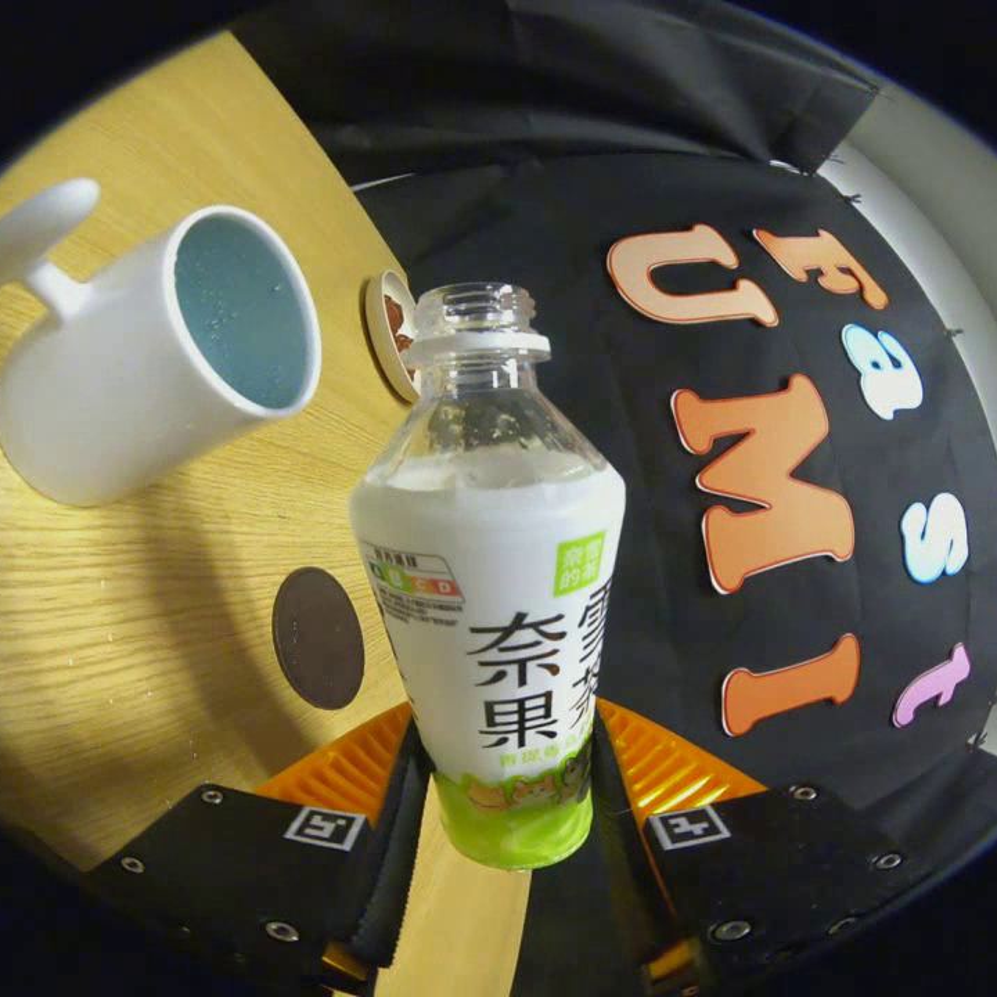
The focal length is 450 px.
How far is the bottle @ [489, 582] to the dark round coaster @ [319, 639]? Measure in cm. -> 22.5
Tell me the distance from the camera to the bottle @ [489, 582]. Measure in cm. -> 7.6
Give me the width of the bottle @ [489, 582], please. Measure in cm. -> 4.9
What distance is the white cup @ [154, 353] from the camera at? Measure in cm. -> 6.0
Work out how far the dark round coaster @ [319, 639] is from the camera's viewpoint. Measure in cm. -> 25.5
